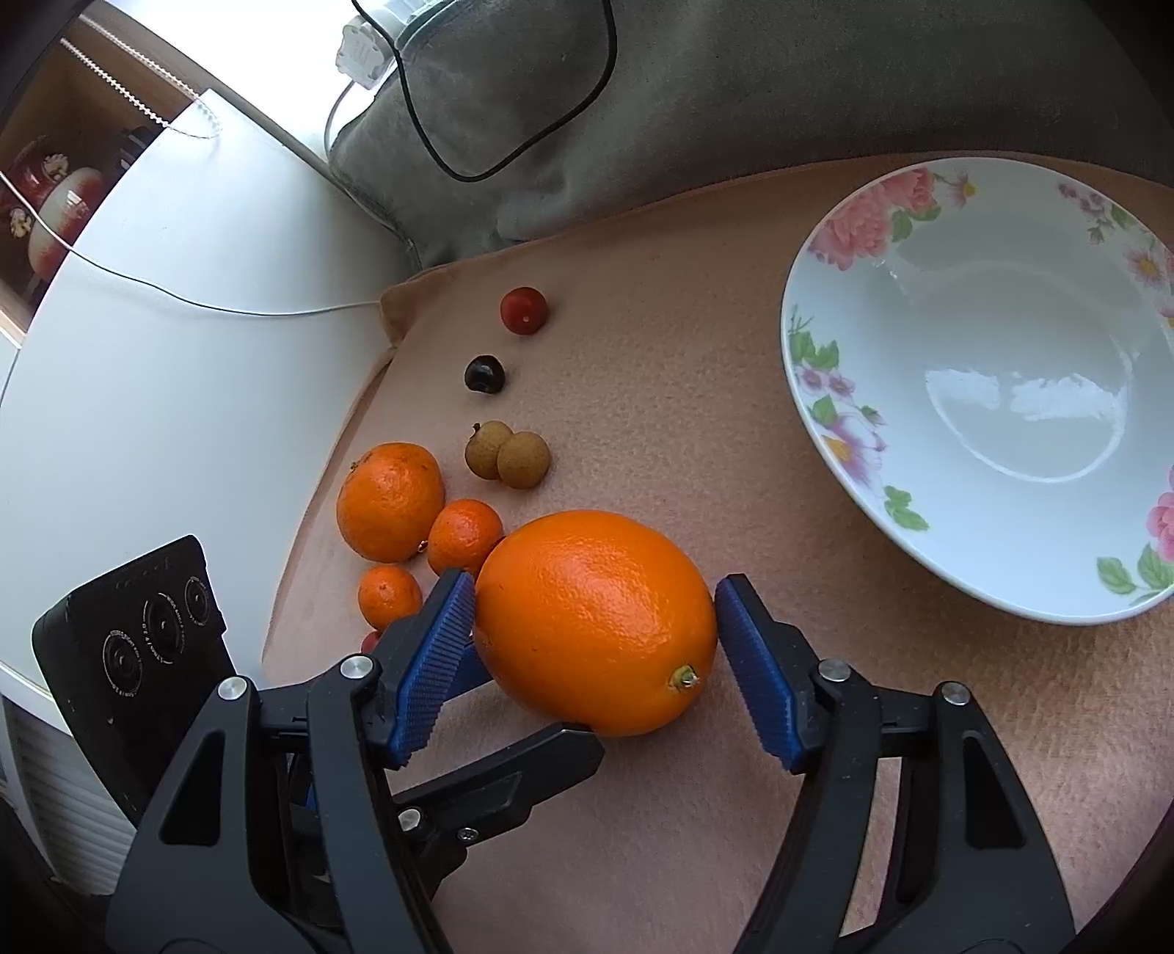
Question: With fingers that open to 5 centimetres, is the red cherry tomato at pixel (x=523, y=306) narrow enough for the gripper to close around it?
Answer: Yep.

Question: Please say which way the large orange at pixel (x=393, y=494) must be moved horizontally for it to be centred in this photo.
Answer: right

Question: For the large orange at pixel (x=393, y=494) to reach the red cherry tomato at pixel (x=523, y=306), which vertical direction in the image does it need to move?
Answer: up

